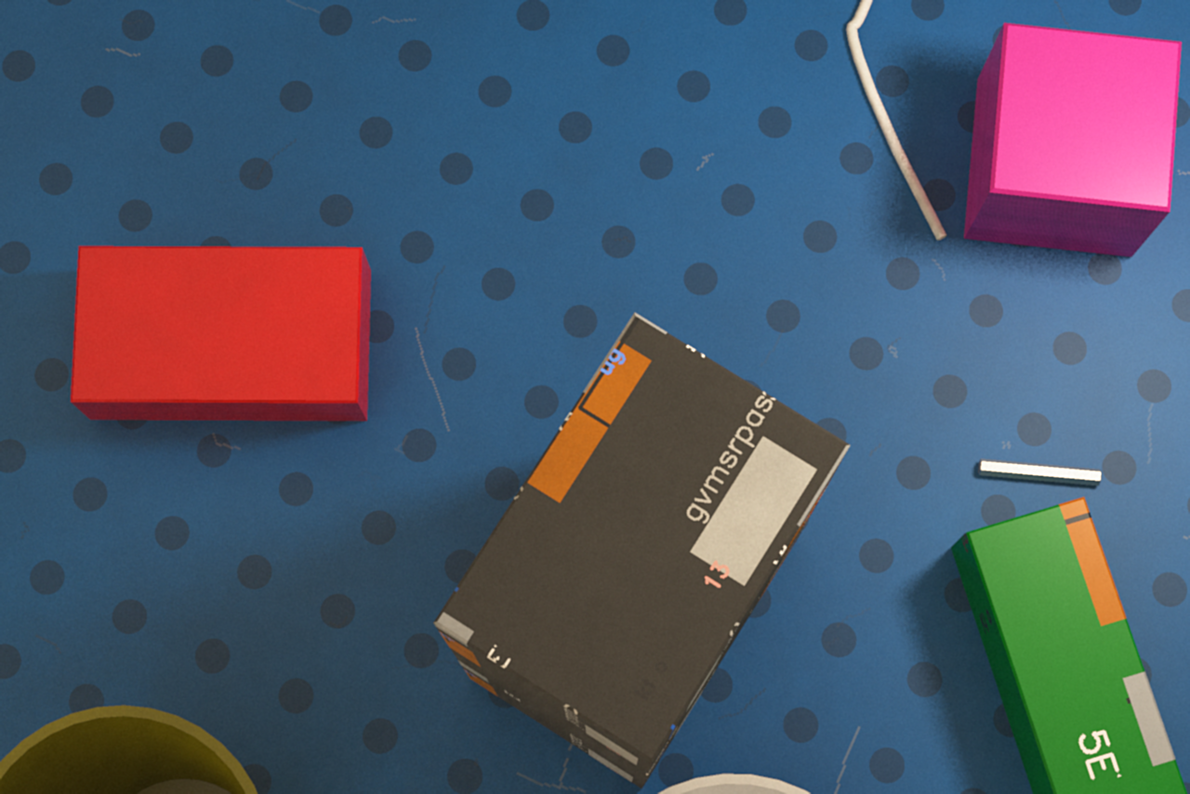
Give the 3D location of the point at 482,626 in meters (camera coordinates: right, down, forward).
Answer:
(-0.029, 0.058, 0.595)

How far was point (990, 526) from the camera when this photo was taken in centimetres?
73.6

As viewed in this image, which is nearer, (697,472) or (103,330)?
(697,472)

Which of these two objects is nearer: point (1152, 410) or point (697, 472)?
point (697, 472)

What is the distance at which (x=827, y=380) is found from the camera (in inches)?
30.76

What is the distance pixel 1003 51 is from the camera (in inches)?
29.35

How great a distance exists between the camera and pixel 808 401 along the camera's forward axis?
2.559ft

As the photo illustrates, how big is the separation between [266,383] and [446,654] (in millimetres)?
106

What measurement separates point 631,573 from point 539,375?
194mm

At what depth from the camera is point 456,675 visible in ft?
2.500

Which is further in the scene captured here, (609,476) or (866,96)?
(866,96)

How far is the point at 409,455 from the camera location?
777 mm

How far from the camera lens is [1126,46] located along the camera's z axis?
745mm

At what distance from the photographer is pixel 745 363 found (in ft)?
2.568

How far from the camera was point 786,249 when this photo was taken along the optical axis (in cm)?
79.0

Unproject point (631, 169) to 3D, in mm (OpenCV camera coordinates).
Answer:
(12, -77, 796)

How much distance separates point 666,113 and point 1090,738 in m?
0.252

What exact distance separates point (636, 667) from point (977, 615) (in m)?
0.199

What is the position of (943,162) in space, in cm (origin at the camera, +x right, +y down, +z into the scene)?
(11.8, -8.0, 79.7)

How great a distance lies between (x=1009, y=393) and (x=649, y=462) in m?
0.216

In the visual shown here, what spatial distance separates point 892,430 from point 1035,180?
0.320 feet
